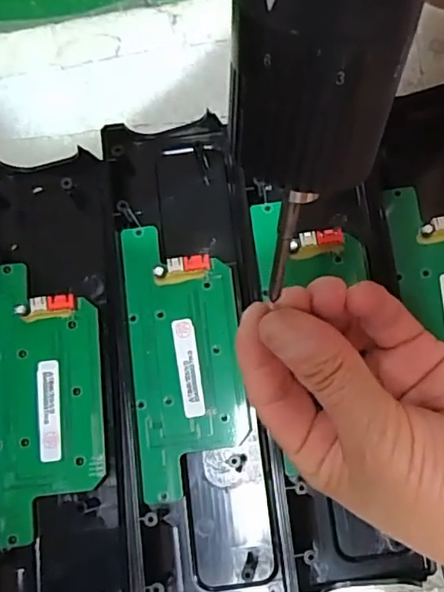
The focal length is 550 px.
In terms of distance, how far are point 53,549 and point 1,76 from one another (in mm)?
260

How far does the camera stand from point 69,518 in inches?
10.53

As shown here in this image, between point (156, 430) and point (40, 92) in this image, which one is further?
point (40, 92)

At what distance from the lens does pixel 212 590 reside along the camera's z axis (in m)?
0.249

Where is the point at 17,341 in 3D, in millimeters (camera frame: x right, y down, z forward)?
(-101, 24, 286)

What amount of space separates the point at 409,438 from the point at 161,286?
164 mm

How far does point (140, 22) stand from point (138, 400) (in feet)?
0.719

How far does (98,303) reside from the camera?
28.9cm

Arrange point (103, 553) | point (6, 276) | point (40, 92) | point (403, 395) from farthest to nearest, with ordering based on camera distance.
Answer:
point (40, 92)
point (6, 276)
point (103, 553)
point (403, 395)

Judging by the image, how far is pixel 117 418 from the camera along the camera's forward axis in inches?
10.88

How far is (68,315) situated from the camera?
0.286 metres

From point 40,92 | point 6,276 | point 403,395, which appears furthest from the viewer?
point 40,92

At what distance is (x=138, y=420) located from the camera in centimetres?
27.0

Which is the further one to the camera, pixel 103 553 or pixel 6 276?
pixel 6 276

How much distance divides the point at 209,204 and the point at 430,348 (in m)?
0.160

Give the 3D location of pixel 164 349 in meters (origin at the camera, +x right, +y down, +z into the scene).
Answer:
(-0.028, 0.028, 0.279)

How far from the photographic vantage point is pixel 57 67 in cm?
33.6

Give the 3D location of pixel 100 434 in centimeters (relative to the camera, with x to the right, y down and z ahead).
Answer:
(-5.9, 6.9, 27.2)

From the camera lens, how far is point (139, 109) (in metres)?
0.325

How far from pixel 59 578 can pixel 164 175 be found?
8.38 inches

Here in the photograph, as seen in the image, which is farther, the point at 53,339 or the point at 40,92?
the point at 40,92

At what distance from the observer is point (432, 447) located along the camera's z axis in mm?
151

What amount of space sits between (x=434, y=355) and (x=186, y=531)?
0.490ft
